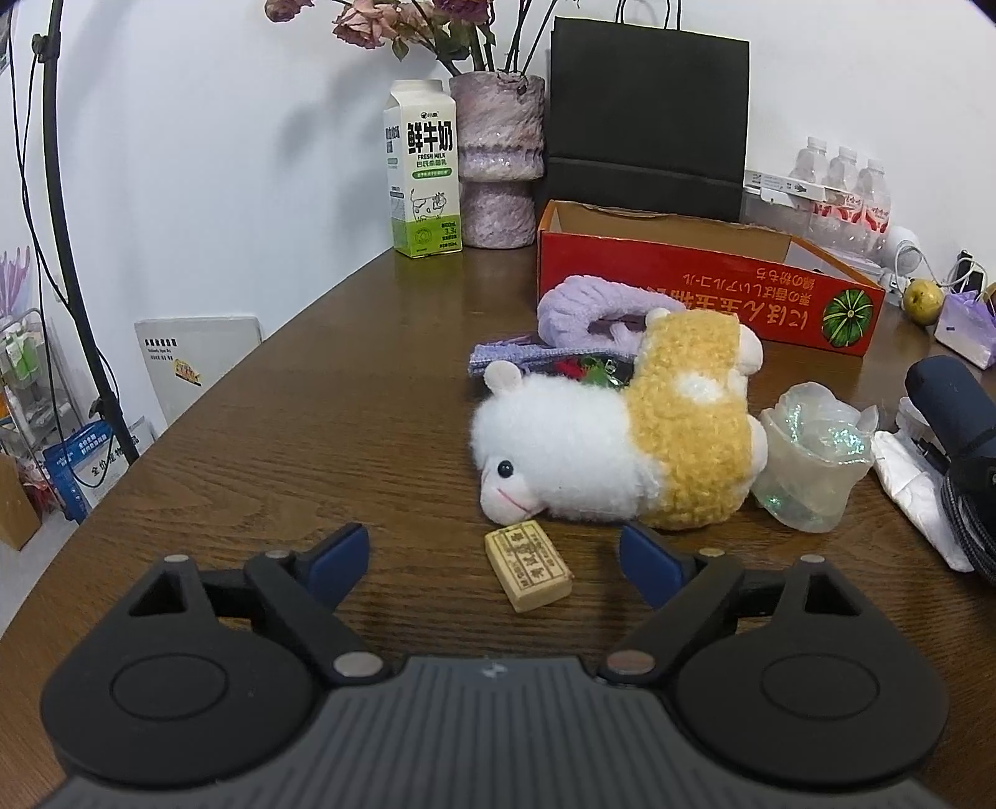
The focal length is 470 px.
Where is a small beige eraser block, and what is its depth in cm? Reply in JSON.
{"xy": [534, 577], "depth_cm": 15.3}
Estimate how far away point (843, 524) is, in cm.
17.6
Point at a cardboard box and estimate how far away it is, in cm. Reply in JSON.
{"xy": [786, 287], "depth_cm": 32.4}
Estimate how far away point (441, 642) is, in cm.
14.2
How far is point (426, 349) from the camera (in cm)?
33.1
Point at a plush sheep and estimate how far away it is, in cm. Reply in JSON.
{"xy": [669, 450], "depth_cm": 15.2}
